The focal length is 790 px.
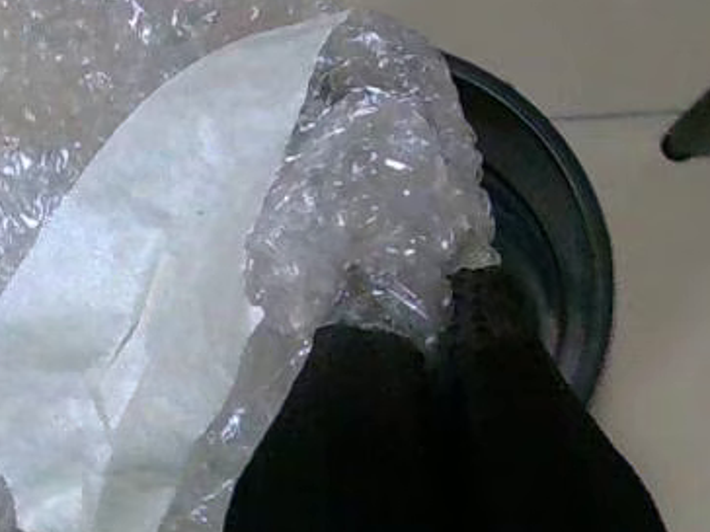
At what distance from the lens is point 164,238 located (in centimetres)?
12.7

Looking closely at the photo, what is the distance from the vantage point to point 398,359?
0.075 metres

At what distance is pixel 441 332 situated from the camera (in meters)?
0.084

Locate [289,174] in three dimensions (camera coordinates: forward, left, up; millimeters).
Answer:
(109, 9, 13)

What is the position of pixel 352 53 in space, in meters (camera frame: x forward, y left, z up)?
(0.116, 0.000, 0.032)

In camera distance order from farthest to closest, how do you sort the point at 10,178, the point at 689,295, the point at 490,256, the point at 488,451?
1. the point at 689,295
2. the point at 10,178
3. the point at 490,256
4. the point at 488,451

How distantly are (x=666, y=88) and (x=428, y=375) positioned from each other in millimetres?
587

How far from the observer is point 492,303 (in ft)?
0.271

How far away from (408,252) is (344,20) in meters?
0.046

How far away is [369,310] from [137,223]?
0.059m

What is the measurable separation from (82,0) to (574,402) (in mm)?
129

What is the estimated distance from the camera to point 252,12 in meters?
0.145

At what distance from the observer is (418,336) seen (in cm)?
8.5

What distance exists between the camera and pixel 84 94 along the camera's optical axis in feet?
0.506

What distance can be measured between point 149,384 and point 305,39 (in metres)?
0.059

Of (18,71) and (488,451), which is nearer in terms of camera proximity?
(488,451)

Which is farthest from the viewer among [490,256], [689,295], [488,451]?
[689,295]

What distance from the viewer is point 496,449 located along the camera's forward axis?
0.221 ft

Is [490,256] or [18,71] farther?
[18,71]

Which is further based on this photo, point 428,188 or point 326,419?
point 428,188

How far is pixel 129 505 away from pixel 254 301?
45 mm

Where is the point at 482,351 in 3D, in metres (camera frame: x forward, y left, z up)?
(0.077, -0.012, -0.008)

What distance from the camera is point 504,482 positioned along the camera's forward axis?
0.213 ft
